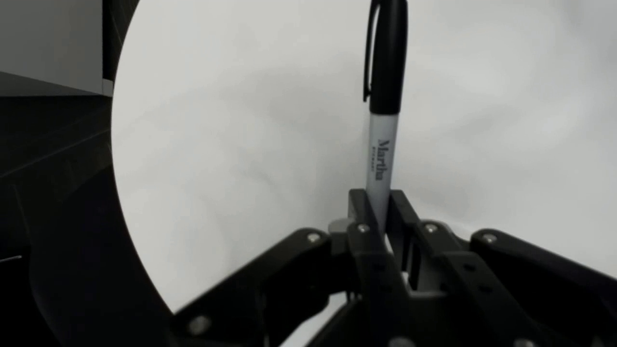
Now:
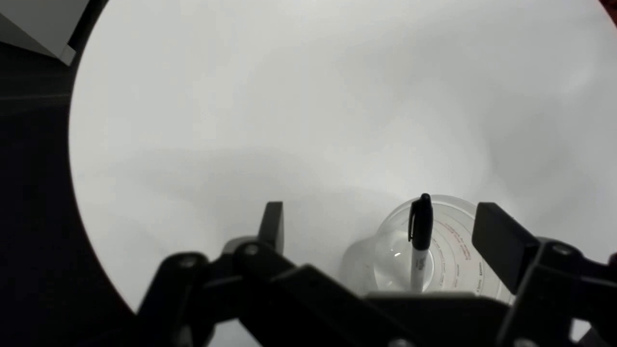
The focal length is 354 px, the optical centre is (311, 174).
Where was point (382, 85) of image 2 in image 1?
hidden
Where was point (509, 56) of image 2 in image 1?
[540, 22]
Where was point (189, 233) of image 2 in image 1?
hidden
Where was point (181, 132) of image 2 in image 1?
[218, 212]
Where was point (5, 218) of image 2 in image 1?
[119, 268]
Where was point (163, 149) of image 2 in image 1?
[209, 231]
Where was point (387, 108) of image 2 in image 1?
[406, 131]
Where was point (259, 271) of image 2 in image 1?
on the gripper
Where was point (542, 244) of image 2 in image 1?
on the gripper
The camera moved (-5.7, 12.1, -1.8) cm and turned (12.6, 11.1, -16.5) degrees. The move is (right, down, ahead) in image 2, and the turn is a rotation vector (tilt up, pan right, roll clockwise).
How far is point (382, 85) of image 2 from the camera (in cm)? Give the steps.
Match in image 1: hidden, so can't triangulate
Depth by eye ≈ 37.4 cm
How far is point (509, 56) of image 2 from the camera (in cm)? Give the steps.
Match in image 1: (540, 22)
Lens distortion: small
Corrected for the turn = (540, 22) rotated by (-12.6, -11.1, 16.5) degrees = (463, 168)
Parallax in y = 168 − 56 = 112 px
Pixels from centre = 168 − 174 = -6 px
Depth = (focal length × move down − pixels from centre × move ahead) ÷ parallax = (354 × 12.1 − (-6) × (-1.8)) ÷ 112 = (4283.4 − 10.8) ÷ 112 = 4272.6 ÷ 112 = 38.1 cm
